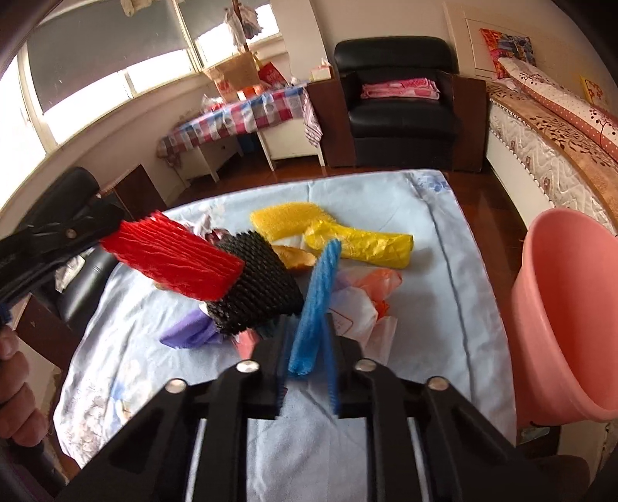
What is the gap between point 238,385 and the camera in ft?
0.215

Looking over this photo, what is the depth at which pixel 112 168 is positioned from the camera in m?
1.162

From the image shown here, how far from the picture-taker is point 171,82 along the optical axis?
4.427ft

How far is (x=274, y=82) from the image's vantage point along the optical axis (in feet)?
4.918

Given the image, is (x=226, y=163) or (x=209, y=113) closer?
(x=209, y=113)

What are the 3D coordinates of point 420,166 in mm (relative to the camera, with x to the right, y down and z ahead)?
(611, -519, 1109)

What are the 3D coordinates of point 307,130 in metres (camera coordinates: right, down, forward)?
(0.001, -0.714, 1.149)

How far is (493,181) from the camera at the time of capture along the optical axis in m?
0.931

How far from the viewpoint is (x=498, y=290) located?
615mm

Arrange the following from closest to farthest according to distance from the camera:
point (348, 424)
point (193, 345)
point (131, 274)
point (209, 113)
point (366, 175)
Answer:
point (348, 424), point (193, 345), point (366, 175), point (131, 274), point (209, 113)

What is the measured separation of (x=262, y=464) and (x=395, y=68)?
5.823 ft

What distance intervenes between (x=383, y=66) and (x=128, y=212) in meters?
1.665

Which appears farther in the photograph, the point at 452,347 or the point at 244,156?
the point at 244,156

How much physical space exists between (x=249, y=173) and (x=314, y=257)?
1.616 metres

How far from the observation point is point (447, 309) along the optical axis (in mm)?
157

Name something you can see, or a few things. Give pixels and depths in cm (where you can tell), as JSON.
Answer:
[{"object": "pink bucket", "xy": [572, 309]}, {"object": "purple wrapper", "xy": [185, 332], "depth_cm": 18.3}, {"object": "white-orange bag", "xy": [363, 305], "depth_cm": 14.1}, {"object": "blue foam net", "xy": [315, 305]}, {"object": "black foam net", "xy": [255, 286]}, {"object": "yellow bag", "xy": [359, 243], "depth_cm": 19.7}]

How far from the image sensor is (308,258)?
0.690ft

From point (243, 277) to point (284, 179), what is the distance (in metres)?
1.359
